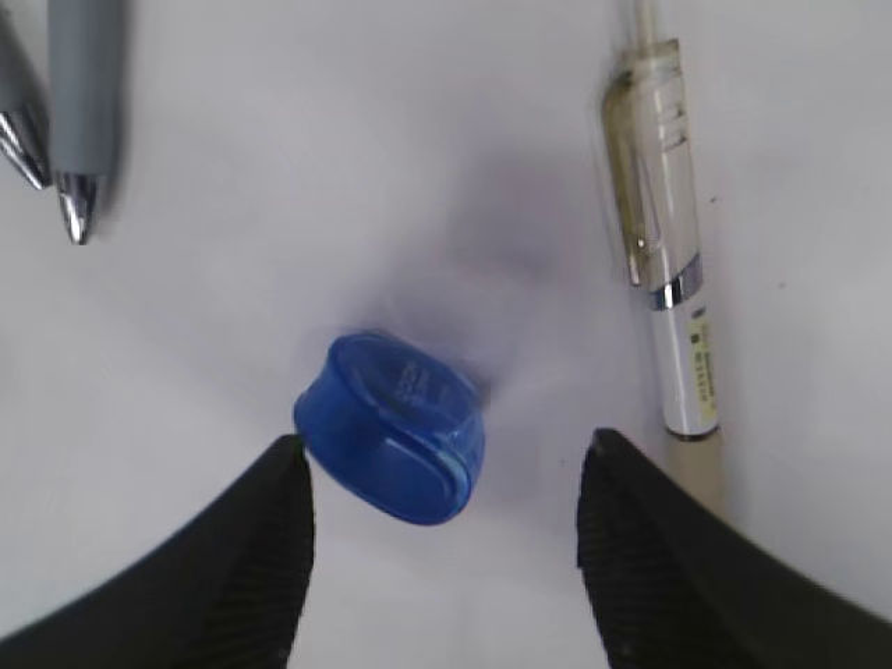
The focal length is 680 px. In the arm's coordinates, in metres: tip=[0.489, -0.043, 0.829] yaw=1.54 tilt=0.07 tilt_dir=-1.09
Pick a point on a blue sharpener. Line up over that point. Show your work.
Blue sharpener: at (393, 443)
Spot straight below the gripper: (445, 412)
Offset right in the picture ≈ -0.009 m
Offset up in the picture ≈ -0.002 m
Picture right, in the arm's axes = (cos(yaw), sin(yaw)) = (cos(1.54), sin(1.54)) = (0.031, 1.000)
Picture up, in the arm's axes = (-sin(yaw), cos(yaw)) = (-1.000, 0.031)
Move = offset right * picture right + offset up * picture up = -0.009 * (0.031, 1.000) + (-0.002) * (-1.000, 0.031) = (0.002, -0.009) m
Goal = tip + move = (0.489, -0.043) + (0.002, -0.009) = (0.491, -0.052) m
Distance to move = sqrt(0.002^2 + (-0.009)^2) = 0.009 m
Lined up already (within 0.02 m)? 0.009 < 0.02, so yes
